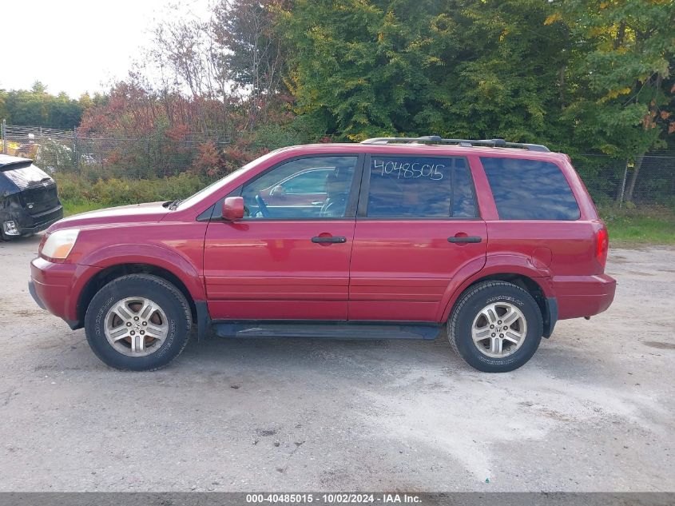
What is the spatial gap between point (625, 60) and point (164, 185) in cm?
1178

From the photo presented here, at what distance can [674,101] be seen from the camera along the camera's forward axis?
15953mm

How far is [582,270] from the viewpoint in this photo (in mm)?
4641

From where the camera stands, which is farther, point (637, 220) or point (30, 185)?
point (637, 220)

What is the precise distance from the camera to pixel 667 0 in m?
13.0

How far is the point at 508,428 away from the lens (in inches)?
147

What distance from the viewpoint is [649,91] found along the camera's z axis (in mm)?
14797

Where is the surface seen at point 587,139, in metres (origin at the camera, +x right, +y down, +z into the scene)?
(6.94, -3.15, 15.43)

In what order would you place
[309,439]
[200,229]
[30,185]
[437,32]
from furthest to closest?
[437,32] > [30,185] > [200,229] > [309,439]

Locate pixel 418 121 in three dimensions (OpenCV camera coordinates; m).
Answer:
(2.30, -3.70, 15.70)

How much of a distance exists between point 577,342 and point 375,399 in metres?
2.56

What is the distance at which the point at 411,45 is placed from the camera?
47.3 ft

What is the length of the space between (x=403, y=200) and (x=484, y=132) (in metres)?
12.3

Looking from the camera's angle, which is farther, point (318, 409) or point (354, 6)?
point (354, 6)

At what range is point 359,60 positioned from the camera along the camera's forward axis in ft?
48.3

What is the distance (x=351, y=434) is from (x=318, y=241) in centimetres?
153

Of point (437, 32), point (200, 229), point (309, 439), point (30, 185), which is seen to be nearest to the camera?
point (309, 439)

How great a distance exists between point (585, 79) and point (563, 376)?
12.8 m

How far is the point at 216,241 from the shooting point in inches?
173

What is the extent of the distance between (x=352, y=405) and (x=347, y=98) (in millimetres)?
12871

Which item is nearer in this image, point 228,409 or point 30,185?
point 228,409

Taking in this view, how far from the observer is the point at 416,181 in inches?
181

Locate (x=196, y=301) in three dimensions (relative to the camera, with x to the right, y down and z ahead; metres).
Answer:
(-1.13, 0.39, 4.46)
